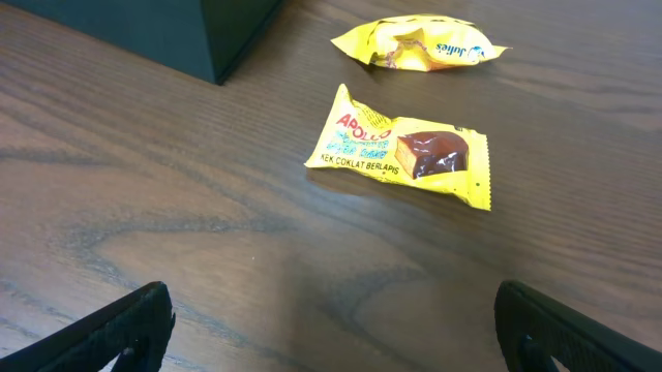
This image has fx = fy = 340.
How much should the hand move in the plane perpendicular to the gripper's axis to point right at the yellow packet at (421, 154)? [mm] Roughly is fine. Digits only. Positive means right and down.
(+54, -6)
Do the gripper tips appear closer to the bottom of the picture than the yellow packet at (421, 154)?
yes
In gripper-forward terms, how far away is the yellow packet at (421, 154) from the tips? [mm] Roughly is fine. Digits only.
113
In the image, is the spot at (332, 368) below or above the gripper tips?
below
